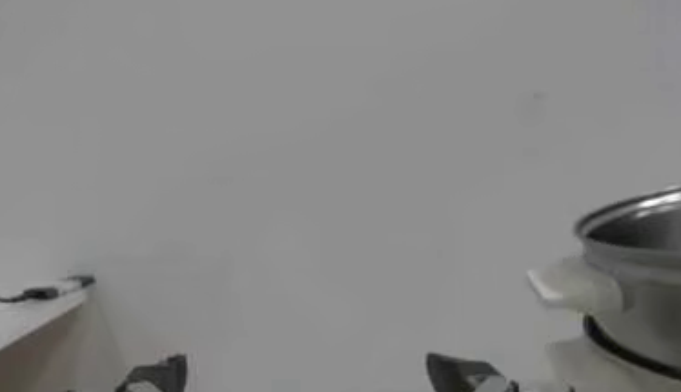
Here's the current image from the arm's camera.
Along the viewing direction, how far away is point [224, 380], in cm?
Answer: Somewhere near 70.8 centimetres.
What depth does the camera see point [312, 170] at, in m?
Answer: 0.685 metres from the camera.
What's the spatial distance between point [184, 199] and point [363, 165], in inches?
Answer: Roughly 8.3 inches in a straight line.
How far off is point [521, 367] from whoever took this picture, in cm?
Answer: It's roughly 69.8 centimetres from the lens.
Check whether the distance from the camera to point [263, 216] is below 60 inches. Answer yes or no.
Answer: yes
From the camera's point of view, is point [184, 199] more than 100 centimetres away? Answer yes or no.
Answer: no
